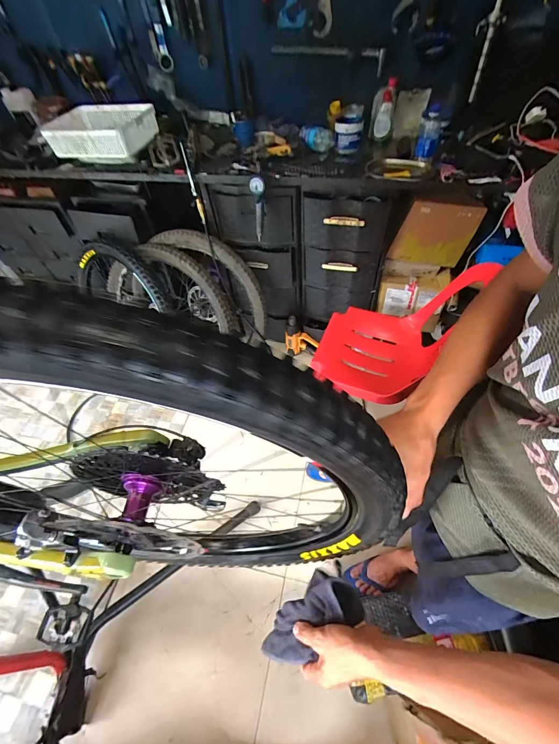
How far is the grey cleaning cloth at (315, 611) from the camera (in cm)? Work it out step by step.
Endpoints: (349, 584), (277, 661)
Real size ≈ 16.1 cm
Size in the image = sqrt((349 - 277)^2 + (661 - 584)^2) = 105 px
Focal length ≈ 330 px
Distance = focal length * real size / size in the image = 330 * 16.1 / 105 = 50.6 cm
